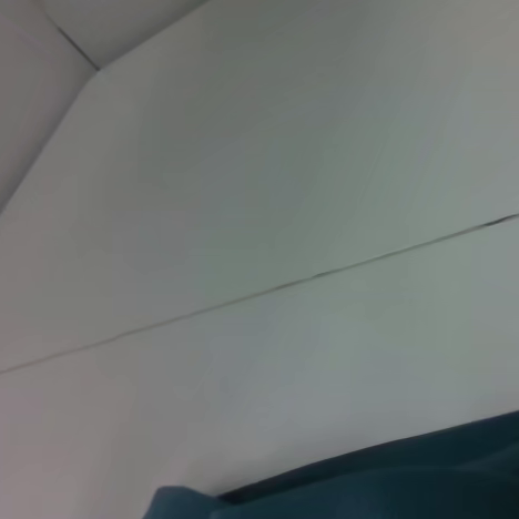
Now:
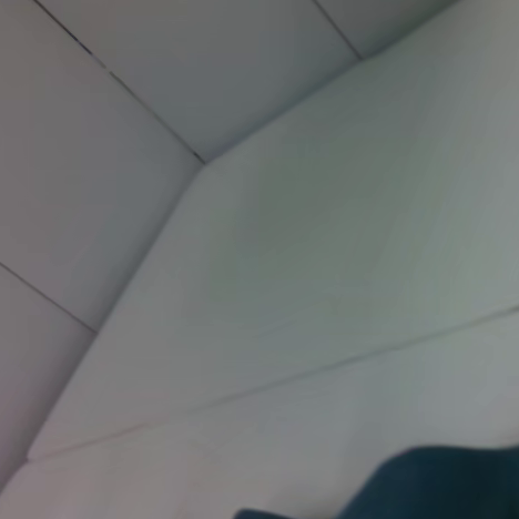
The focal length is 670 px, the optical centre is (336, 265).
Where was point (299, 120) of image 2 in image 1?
[210, 21]
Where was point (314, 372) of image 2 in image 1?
[232, 302]
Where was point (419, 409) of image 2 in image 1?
[365, 345]
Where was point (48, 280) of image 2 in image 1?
out of view
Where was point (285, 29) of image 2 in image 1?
out of view
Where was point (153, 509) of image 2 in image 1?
[32, 463]
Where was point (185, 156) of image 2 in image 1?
[74, 59]
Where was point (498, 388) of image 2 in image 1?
[464, 320]
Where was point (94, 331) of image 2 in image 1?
out of view
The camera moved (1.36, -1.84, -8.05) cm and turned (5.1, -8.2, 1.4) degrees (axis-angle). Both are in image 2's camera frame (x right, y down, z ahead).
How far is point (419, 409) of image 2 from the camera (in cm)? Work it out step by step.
Same point in image 1: (365, 345)
Lens distortion: small
Corrected for the turn = (365, 345) rotated by (-5.1, 8.2, -1.4) degrees = (466, 406)
Shift in x = 466 - 419 = 47 px
Pixels from centre = 466 - 336 = 130 px
Depth = (focal length * move right - pixels from centre * move ahead) / shift = (670 * 1.36 - 130 * (-8.05)) / 47 = (911.2 - (-1046.5)) / 47 = 1957.7 / 47 = 41.7 cm
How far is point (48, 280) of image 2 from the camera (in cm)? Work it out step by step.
Same point in image 1: out of view, so can't triangulate
Estimated depth: about 96.6 cm
